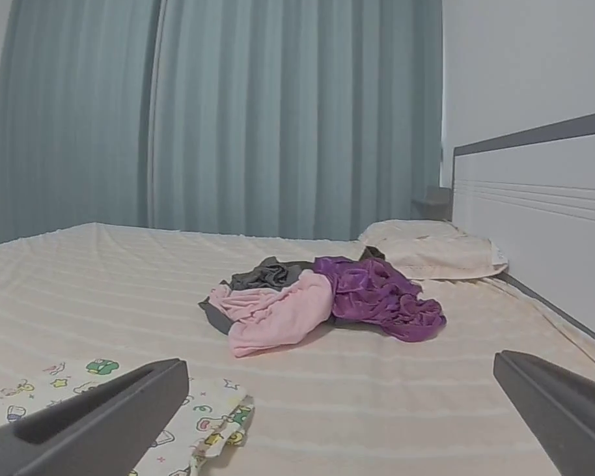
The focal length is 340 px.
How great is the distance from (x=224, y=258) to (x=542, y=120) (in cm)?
111.4

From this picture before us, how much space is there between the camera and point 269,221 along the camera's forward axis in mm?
1938

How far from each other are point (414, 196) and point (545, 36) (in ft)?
4.154

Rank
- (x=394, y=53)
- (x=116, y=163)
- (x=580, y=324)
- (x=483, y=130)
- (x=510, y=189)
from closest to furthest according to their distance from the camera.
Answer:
1. (x=580, y=324)
2. (x=510, y=189)
3. (x=483, y=130)
4. (x=394, y=53)
5. (x=116, y=163)

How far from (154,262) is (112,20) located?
6.011 ft

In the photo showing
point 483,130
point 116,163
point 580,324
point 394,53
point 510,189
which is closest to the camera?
point 580,324

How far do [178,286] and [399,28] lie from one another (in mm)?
1764

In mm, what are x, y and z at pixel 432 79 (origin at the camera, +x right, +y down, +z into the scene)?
(762, -893, 1681)

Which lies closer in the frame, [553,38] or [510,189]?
[553,38]

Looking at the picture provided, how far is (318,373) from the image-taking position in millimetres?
539

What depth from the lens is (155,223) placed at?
203.9 cm

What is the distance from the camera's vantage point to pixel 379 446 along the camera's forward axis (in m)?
0.375

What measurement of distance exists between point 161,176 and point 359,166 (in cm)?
119.6

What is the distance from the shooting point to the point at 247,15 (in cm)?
173.8

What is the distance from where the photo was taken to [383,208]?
1897 millimetres

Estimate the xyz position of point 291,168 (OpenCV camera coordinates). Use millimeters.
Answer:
(-38, -386, 1877)

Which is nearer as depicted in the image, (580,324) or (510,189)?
(580,324)

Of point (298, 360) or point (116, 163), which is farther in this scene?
point (116, 163)

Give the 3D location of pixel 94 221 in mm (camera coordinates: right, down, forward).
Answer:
(-1347, -84, 2077)

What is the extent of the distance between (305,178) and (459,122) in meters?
0.876

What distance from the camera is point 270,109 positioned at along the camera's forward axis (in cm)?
182.5

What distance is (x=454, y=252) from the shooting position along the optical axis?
97.8 cm

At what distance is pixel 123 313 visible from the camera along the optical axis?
28.53 inches
